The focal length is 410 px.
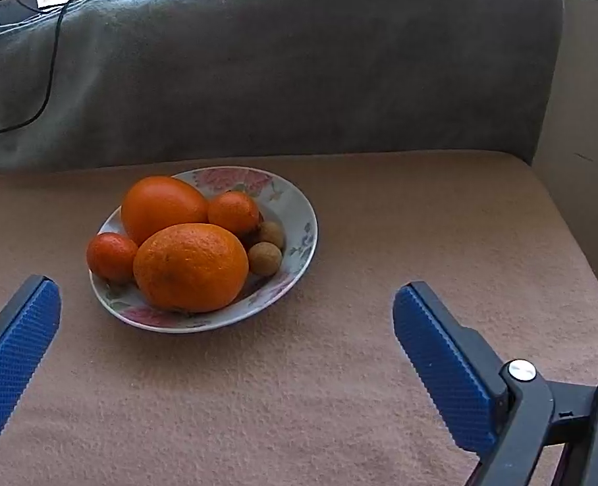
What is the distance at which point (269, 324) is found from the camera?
0.276m

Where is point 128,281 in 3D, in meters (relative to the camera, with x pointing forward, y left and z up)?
(0.278, 0.123, -0.031)

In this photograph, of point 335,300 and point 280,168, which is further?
point 280,168

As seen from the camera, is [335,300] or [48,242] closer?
[335,300]

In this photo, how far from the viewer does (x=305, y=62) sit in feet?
1.074

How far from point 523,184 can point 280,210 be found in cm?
23.9

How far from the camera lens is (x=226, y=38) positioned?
310 millimetres

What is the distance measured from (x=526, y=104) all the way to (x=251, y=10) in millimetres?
277

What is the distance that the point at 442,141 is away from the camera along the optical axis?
38.3 centimetres

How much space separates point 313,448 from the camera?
0.684 feet

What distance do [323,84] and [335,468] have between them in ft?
0.985

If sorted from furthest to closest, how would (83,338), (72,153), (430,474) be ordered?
(72,153)
(83,338)
(430,474)

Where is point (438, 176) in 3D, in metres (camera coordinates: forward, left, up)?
(0.367, -0.134, 0.057)

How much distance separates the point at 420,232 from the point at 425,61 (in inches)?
5.80

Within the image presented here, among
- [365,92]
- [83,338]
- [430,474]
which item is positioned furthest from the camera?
[365,92]

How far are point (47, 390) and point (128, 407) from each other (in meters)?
0.065

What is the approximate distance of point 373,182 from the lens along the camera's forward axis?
1.216ft

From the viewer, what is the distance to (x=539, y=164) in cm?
39.4

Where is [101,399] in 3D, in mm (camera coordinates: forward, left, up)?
(231, 122, -109)

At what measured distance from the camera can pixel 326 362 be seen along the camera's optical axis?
25.2 cm

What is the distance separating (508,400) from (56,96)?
0.441 meters

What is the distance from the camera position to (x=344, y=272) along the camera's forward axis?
1.004 feet

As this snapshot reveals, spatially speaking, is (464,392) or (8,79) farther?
(8,79)
